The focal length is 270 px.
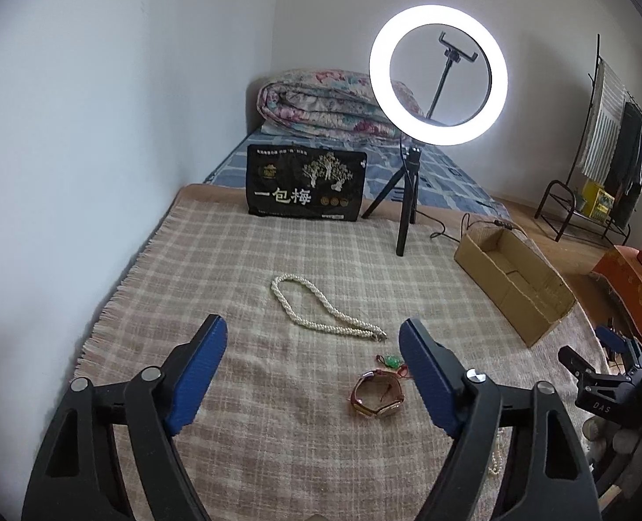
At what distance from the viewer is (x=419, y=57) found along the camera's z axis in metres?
1.213

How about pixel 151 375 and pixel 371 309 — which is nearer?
pixel 151 375

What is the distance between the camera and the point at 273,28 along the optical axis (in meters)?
1.104

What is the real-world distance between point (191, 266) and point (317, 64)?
143.6cm

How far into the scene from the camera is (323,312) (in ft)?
1.228

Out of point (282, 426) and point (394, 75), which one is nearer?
point (282, 426)

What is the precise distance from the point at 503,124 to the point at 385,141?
1132 millimetres

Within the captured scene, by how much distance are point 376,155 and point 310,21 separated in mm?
957

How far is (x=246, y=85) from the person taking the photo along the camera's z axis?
3.005 feet

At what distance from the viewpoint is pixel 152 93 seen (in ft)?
1.140

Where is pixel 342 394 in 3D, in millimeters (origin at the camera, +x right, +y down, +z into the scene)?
(26, 153, 282)

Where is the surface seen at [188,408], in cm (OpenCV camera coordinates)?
(-4.0, 4.7, 6.8)

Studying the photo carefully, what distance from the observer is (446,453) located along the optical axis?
8.81 inches

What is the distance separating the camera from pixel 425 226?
0.597m

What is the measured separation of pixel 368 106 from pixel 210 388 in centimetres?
116.9

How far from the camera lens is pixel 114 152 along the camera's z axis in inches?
11.70

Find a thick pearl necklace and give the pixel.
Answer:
[322, 312]

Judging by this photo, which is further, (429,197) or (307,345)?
(429,197)

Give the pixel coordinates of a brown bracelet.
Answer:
(375, 396)
